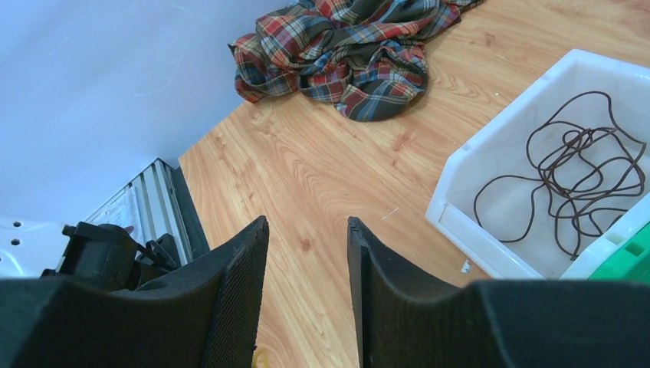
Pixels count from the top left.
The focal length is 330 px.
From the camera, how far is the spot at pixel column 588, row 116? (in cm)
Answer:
28.0 cm
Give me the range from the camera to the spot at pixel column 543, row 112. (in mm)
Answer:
280 mm
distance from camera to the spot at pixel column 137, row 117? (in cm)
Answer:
59.1 cm
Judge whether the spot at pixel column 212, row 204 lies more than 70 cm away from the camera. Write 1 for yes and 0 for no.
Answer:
0
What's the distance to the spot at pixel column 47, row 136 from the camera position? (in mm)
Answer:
542 mm
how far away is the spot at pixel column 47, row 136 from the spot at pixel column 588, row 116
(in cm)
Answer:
73.4 cm
